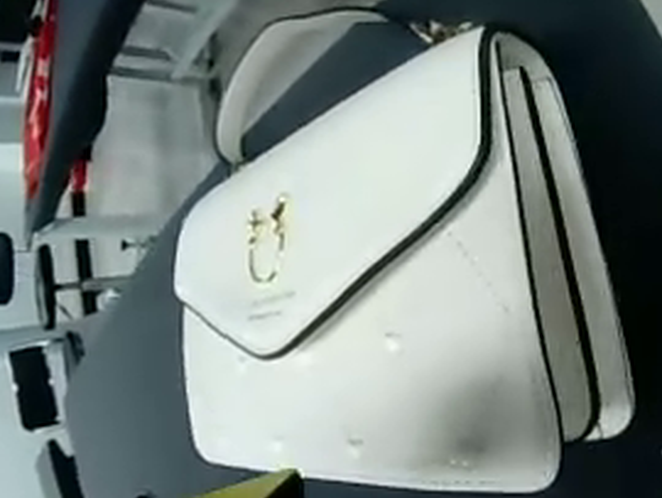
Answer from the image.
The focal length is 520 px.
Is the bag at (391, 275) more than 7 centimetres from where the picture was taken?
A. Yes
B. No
A
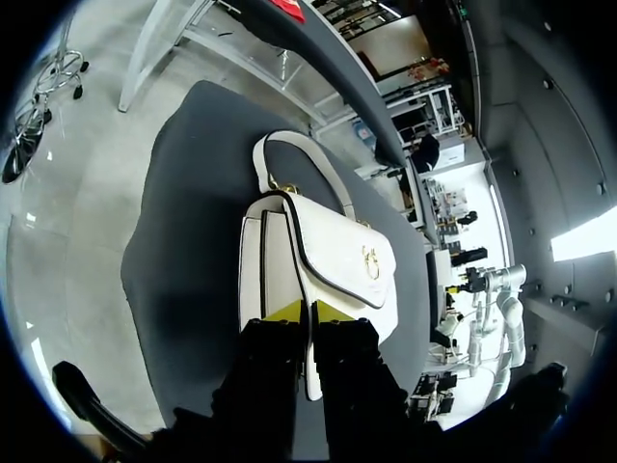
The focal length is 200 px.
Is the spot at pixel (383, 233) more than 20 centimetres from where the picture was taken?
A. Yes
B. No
A
